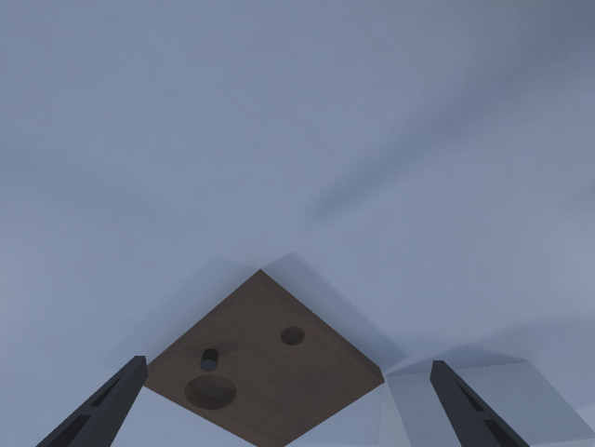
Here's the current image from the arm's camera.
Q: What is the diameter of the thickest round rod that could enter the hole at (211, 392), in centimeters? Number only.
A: 2.9
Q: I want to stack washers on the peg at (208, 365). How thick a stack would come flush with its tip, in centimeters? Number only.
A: 0.7
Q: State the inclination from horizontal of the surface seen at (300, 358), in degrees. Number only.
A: 0
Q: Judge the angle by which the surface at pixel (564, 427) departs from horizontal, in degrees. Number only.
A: 90
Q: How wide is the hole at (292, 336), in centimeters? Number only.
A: 1.3
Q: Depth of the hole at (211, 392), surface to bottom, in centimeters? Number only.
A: 0.8
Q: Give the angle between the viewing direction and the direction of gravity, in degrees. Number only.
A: 25
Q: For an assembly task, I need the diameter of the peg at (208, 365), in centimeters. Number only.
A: 0.8
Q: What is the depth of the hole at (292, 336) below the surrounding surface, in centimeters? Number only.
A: 0.4
